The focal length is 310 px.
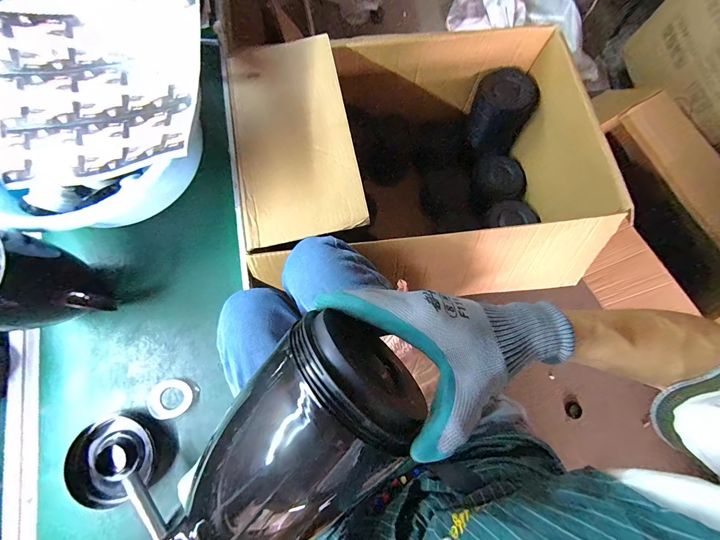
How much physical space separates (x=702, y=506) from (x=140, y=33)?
2.525ft

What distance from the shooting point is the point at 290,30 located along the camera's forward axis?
1.136 m

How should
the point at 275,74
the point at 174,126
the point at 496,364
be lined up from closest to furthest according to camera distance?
the point at 496,364
the point at 174,126
the point at 275,74

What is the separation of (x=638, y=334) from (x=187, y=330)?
1.900 feet

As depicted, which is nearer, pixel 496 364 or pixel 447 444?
pixel 447 444

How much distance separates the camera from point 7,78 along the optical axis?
1.553 feet

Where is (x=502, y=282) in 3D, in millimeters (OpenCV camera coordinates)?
(296, 25, 650)

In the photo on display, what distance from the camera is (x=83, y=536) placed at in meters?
0.461

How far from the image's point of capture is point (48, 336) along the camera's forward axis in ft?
1.636

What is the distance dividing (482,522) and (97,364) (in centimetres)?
56.4

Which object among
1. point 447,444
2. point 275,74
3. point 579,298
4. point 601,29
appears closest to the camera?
point 447,444

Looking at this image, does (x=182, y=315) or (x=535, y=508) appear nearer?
(x=535, y=508)

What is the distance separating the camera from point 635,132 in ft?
3.529

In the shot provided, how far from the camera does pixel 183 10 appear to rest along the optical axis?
0.448 m

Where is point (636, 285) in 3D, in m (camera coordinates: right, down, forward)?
(0.942, 0.053, 1.070)

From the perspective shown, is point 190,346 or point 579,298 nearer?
point 190,346

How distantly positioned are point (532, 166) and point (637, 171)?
0.920 meters

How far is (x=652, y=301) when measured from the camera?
1.086 m

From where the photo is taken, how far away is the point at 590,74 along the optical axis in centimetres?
140.6

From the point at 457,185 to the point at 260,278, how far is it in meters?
0.576

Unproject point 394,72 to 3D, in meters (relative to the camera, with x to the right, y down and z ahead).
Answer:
(0.078, -0.447, 0.710)

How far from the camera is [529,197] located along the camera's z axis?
2.608ft

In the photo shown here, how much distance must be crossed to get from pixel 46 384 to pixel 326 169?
56.1 cm
